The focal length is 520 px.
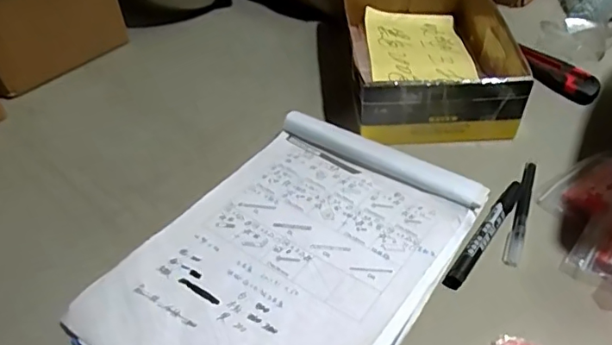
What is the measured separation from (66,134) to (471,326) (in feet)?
1.50

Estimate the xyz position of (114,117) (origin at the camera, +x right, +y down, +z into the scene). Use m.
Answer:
(-0.216, -0.060, 0.610)

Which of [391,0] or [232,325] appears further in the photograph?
[391,0]

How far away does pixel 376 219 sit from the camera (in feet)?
1.52

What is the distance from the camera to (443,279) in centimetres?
42.2

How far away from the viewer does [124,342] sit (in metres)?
0.39

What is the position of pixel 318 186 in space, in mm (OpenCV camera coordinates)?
(13, 15, 496)

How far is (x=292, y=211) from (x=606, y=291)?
27.8cm

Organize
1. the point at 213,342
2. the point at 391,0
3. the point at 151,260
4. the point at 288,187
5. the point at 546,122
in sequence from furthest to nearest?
the point at 391,0 → the point at 546,122 → the point at 288,187 → the point at 151,260 → the point at 213,342

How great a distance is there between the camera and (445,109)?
1.711 feet

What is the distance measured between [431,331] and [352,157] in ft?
0.65

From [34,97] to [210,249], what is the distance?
31.8cm

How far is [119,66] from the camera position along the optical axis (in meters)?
0.68

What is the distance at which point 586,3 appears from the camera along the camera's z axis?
0.71 m

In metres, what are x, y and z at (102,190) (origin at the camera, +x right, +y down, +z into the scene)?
(-0.203, 0.019, 0.533)

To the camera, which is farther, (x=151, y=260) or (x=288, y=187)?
(x=288, y=187)

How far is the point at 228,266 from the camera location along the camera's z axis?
0.43 meters

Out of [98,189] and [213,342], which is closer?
[213,342]

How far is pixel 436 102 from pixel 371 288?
8.16 inches

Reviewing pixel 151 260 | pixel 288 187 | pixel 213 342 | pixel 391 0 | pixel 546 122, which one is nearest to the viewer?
pixel 213 342

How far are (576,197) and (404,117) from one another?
18.1 cm

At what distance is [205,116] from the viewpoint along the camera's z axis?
63.3 centimetres

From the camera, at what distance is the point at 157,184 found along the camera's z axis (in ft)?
1.77
